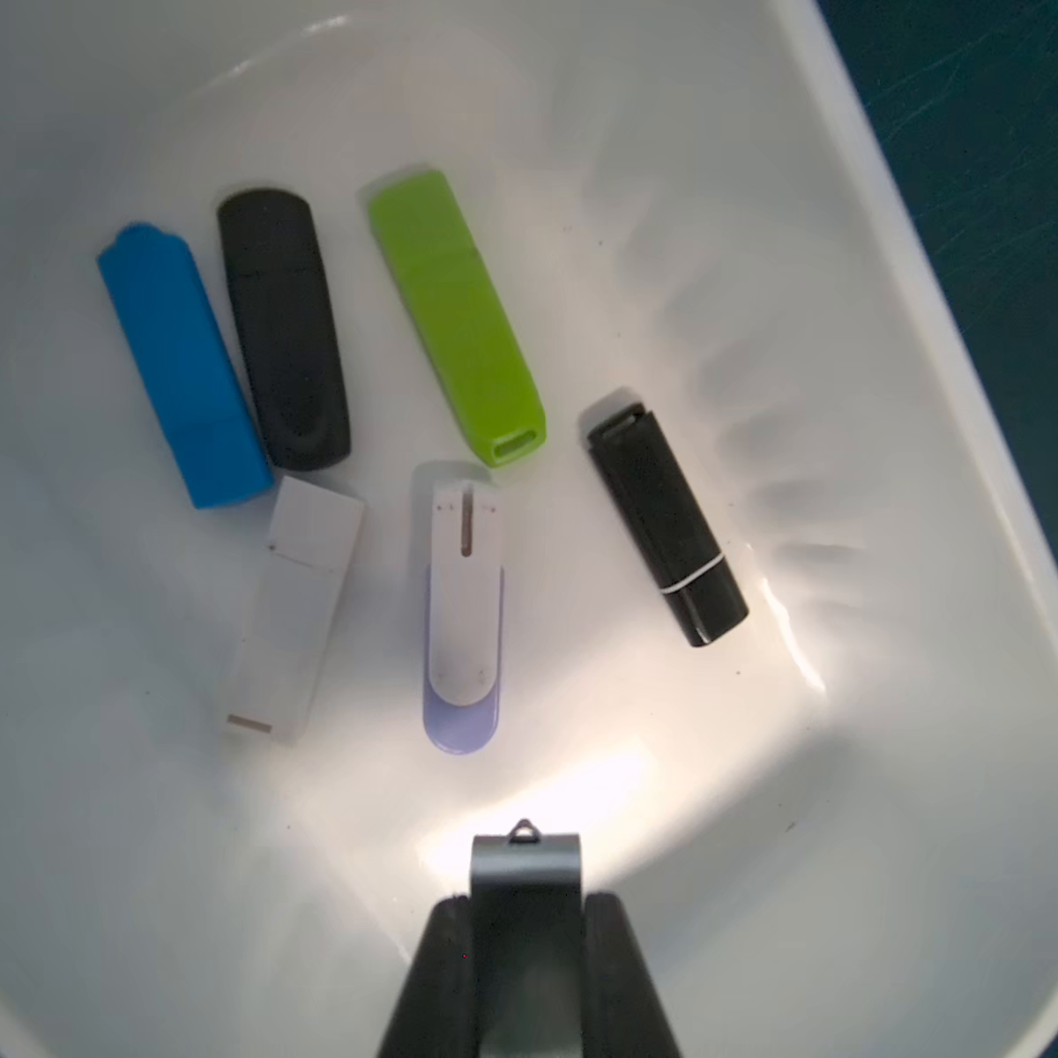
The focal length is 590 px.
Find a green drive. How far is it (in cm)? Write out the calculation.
Position in the image: (453, 317)
Edges: (419, 335), (500, 300)
Size in the image = sqrt((500 - 419)^2 + (335 - 300)^2) = 88 px
Actual size ≈ 1.9 cm
Depth = focal length * actual size / size in the image = 590 * 1.9 / 88 = 12.7 cm
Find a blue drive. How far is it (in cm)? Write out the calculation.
Position in the image: (182, 367)
Edges: (142, 379), (226, 349)
Size in the image = sqrt((226 - 142)^2 + (379 - 349)^2) = 89 px
Actual size ≈ 1.8 cm
Depth = focal length * actual size / size in the image = 590 * 1.8 / 89 = 11.9 cm
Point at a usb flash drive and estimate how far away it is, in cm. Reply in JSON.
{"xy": [523, 863], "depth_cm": 8.1}
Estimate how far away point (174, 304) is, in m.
0.12
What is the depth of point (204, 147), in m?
0.12
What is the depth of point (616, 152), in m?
0.12
